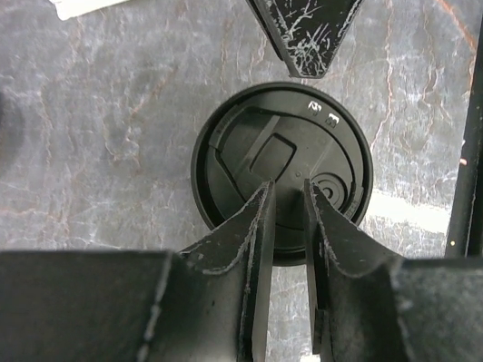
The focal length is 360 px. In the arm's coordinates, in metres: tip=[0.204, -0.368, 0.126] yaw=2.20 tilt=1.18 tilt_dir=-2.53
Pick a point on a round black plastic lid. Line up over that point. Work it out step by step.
Round black plastic lid: pixel (284, 132)
Going straight down, the gripper lands at: (288, 192)
Error right in the image ≈ -0.001 m
Error up in the image ≈ 0.027 m
Image right, in the arm's axes = (cos(yaw), sin(yaw)) = (cos(2.20), sin(2.20)) = (-0.589, 0.808)
Image up, in the arm's axes = (-sin(yaw), cos(yaw)) = (-0.808, -0.589)
Move = error right × image right + error up × image up = -0.001 × (-0.589, 0.808) + 0.027 × (-0.808, -0.589) = (-0.021, -0.017) m
New position = tip + move = (0.204, -0.368) + (-0.021, -0.017) = (0.183, -0.385) m
Distance to move = √((-0.021)² + (-0.017)²) = 0.027 m
Lined up before moving (within 0.02 m)? 0.027 ≥ 0.02, so no
